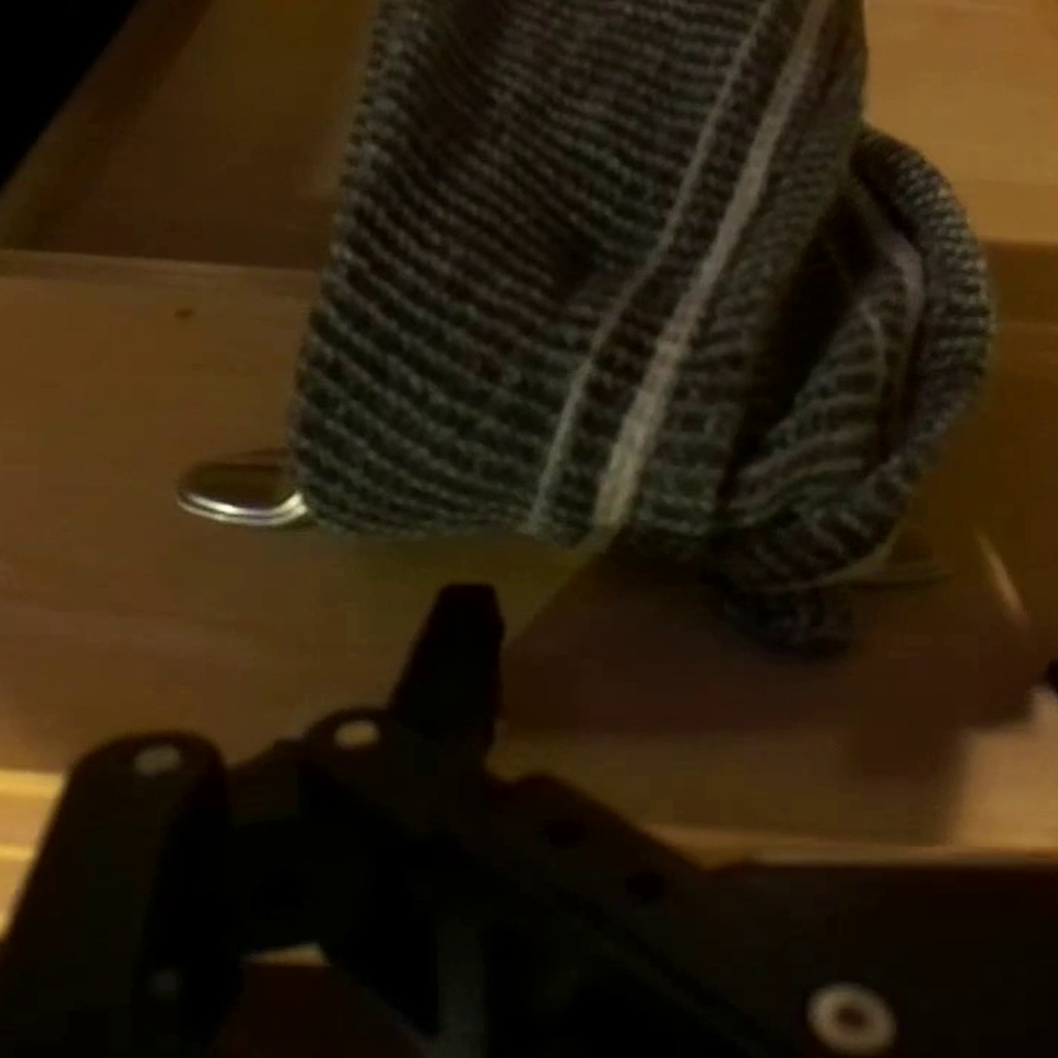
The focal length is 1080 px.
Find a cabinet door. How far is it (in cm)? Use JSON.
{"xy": [1005, 118], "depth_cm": 36.5}
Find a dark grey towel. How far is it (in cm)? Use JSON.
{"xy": [594, 296], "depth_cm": 16.1}
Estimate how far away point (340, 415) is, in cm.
15.7
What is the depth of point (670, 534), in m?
0.156
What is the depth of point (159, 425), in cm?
19.6
